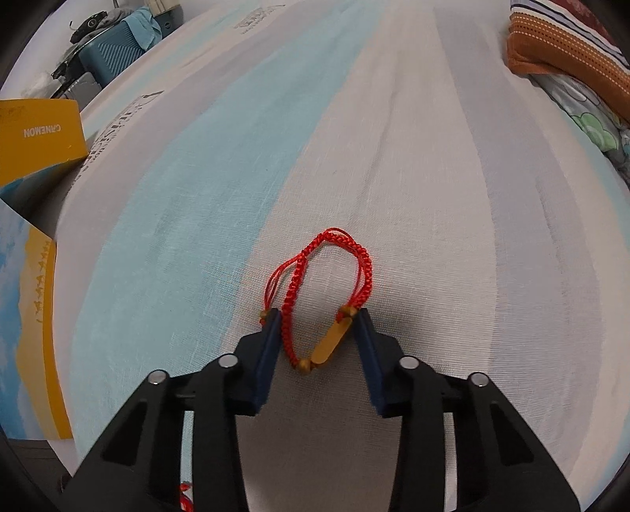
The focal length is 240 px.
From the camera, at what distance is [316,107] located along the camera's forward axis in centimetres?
20.2

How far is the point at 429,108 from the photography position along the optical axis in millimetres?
203

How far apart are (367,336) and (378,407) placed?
0.032m

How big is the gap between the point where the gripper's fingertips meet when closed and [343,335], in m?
0.021

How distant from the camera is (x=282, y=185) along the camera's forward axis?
15.9 centimetres

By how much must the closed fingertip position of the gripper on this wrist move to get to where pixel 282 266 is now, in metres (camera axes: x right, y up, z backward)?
(-0.022, 0.031, 0.000)

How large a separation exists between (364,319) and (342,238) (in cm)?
5.0

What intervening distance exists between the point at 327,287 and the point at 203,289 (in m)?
0.072

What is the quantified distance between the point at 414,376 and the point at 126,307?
0.175m

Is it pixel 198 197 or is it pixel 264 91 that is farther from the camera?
pixel 264 91

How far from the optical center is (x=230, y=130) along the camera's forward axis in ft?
0.640

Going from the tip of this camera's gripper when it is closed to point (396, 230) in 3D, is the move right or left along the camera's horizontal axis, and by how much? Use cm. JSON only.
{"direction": "right", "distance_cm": 4.3}

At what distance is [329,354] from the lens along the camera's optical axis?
10.5cm

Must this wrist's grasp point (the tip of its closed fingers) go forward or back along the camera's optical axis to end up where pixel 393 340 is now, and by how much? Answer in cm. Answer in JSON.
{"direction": "back", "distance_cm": 3.8}

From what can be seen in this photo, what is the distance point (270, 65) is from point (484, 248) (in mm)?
352

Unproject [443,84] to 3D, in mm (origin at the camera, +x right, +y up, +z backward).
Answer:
(163, 232, -234)

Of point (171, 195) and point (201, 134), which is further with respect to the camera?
point (201, 134)

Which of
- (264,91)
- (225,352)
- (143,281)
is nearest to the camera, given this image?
(225,352)

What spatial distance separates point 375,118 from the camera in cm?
19.2

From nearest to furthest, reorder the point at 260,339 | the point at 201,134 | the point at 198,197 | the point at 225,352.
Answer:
the point at 260,339 < the point at 225,352 < the point at 198,197 < the point at 201,134

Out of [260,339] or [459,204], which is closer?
[260,339]

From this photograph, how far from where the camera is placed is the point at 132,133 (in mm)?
229

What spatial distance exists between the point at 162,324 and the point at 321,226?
0.379ft

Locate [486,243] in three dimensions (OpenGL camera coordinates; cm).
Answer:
(10.7, 0.9, -13.2)

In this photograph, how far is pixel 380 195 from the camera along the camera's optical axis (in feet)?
0.494

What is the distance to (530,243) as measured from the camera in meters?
0.131

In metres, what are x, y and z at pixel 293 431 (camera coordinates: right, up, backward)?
(-0.014, -0.085, -0.096)
